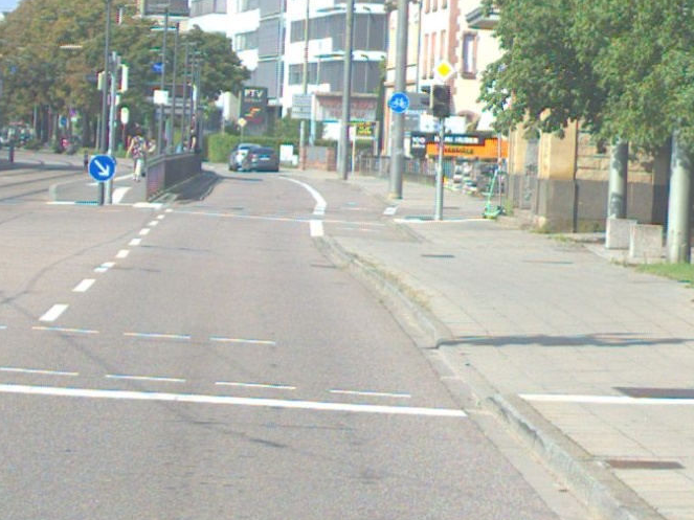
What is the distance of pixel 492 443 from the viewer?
60.7ft

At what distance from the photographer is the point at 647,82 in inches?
2068

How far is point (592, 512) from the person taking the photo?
591 inches

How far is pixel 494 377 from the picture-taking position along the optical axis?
2392cm

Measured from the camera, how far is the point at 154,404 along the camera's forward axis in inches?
780

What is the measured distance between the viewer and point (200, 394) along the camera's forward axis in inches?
816

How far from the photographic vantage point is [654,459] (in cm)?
1638

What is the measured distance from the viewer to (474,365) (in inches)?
987

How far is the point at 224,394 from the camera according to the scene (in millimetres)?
20837
